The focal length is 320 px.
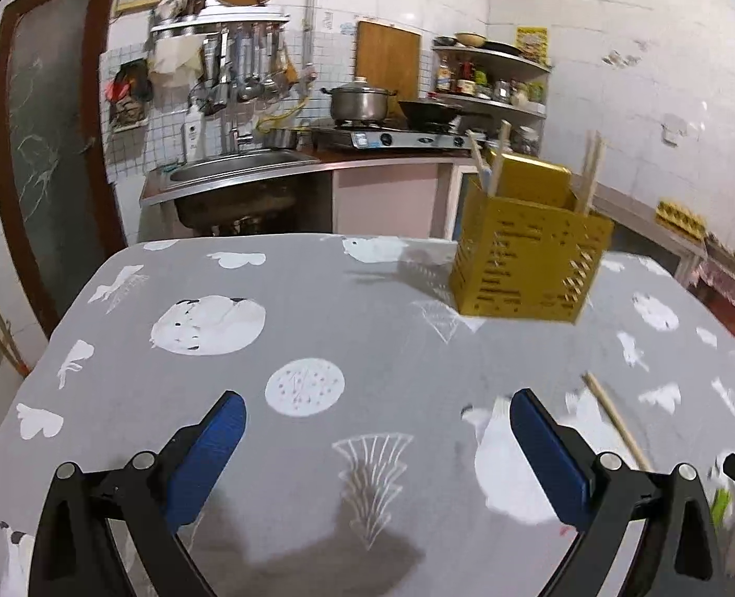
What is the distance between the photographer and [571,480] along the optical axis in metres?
0.060

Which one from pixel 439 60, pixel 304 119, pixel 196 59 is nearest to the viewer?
pixel 196 59

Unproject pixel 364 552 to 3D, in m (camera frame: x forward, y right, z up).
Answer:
(0.136, -0.003, -0.138)

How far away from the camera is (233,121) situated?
1.135 m

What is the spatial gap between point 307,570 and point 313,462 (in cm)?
7.2

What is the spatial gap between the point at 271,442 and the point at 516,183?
341mm

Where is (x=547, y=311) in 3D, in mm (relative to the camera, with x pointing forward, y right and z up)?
(316, 198, -13)

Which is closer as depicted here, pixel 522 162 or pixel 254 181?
pixel 522 162

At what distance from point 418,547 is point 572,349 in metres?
0.248

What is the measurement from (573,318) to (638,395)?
124 millimetres

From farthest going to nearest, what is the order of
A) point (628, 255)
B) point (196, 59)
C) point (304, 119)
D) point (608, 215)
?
point (304, 119), point (608, 215), point (196, 59), point (628, 255)

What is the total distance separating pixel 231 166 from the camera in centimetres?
97.3

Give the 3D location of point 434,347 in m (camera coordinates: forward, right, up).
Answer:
(0.279, 0.059, -0.043)

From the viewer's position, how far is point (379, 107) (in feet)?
3.736

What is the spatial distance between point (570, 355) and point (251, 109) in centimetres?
143.2

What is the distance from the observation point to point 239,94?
1040mm

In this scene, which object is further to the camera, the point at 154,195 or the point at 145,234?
the point at 145,234

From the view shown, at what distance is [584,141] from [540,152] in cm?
32.7

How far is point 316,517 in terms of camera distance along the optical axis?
15.2 cm

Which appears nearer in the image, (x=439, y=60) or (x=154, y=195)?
(x=154, y=195)

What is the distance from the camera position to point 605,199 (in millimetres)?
1030

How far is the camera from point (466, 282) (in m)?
0.310

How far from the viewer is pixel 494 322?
1.033 feet
